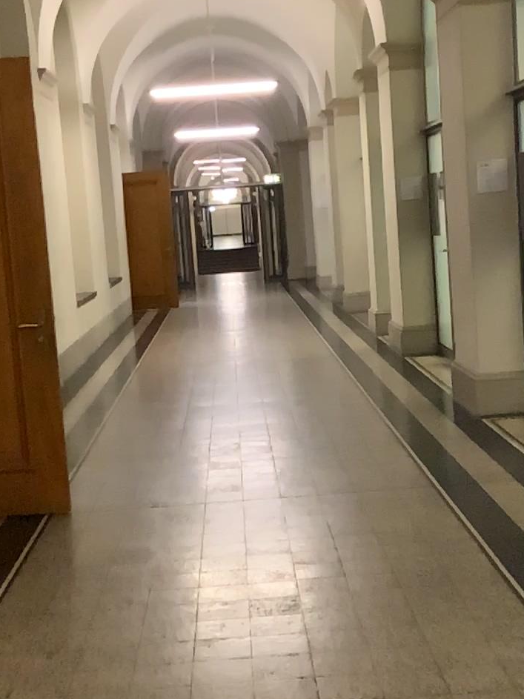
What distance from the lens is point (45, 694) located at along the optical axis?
12.5ft

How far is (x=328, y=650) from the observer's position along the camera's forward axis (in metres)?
4.01

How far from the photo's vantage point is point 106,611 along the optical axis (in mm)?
4549

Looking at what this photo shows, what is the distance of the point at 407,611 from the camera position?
4328 mm

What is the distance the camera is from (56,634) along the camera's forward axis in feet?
14.2
